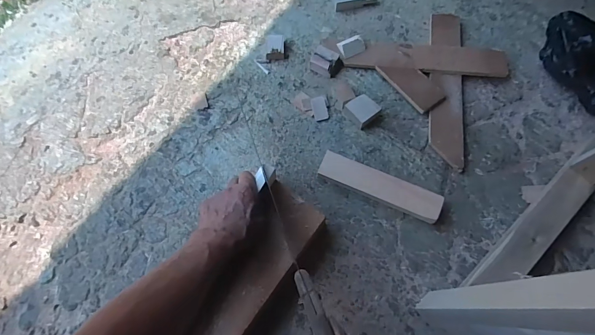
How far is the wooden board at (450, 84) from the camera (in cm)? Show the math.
Edges: (446, 13), (446, 161)
Physical span ≈ 30.4 cm
Apparent span = 161 - 13 = 148 px
Focal length ≈ 340 px
Distance = focal length · physical span / apparent span = 340 · 30.4 / 148 = 69.8 cm
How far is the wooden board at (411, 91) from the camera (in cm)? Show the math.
Edges: (376, 66), (424, 112)
Physical span ≈ 13.6 cm
Apparent span = √((424 - 376)² + (112 - 66)²) = 66 px
Distance = focal length · physical span / apparent span = 340 · 13.6 / 66 = 70.1 cm
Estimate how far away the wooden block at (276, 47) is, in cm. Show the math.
Edges: (274, 34), (274, 60)
Physical span ≈ 5.6 cm
Apparent span = 60 - 34 = 26 px
Distance = focal length · physical span / apparent span = 340 · 5.6 / 26 = 73.2 cm
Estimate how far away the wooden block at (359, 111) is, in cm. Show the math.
Edges: (350, 100), (372, 120)
Physical span ≈ 5.9 cm
Apparent span = √((372 - 350)² + (120 - 100)²) = 30 px
Distance = focal length · physical span / apparent span = 340 · 5.9 / 30 = 66.9 cm
